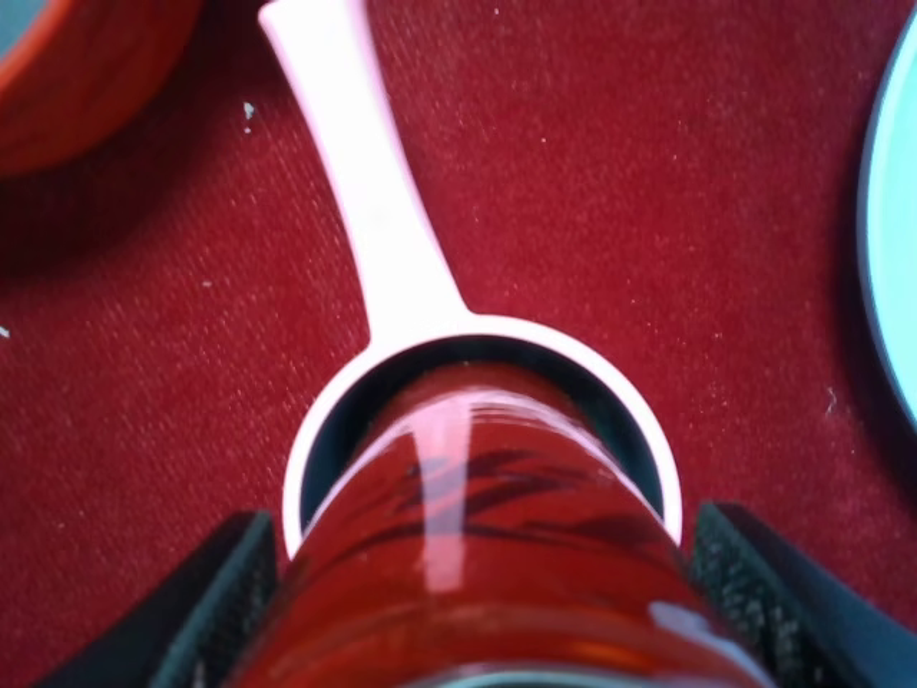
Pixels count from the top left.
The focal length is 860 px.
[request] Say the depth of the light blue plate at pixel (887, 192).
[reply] 20.4cm.
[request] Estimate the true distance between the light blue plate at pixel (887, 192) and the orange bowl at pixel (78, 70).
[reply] 18.6cm.
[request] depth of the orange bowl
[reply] 19.3cm.
